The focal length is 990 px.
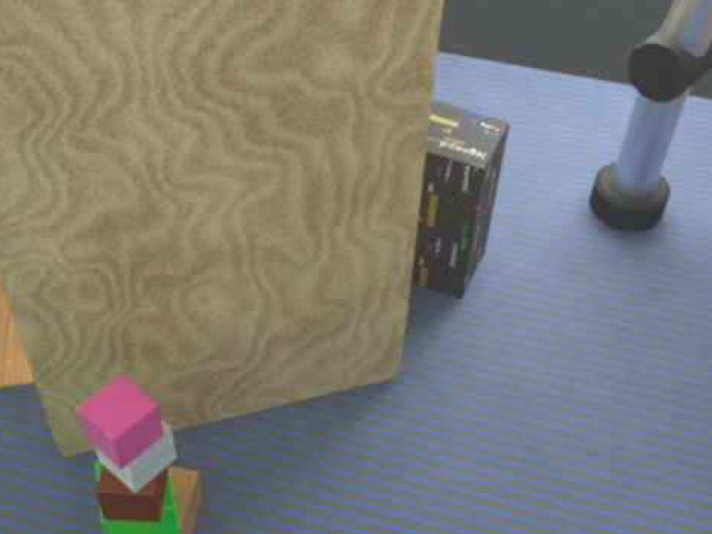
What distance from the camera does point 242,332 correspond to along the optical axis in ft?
2.351

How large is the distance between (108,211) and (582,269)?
18.97 inches

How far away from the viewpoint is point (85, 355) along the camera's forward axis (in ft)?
2.233

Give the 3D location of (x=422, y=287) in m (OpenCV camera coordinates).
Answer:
(0.060, 0.019, 0.894)

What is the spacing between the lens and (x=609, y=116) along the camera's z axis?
1.074 m

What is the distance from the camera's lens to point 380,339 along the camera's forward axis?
77.5 centimetres

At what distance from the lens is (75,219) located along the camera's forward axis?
591mm

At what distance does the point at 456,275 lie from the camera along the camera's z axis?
0.865 m

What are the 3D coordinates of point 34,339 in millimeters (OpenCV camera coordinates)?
(-215, 48, 653)

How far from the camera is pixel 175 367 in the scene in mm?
721

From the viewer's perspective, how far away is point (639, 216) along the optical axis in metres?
0.933

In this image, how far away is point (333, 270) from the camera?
0.700m

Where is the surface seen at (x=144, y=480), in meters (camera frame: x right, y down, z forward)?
(-0.130, 0.131, 0.604)
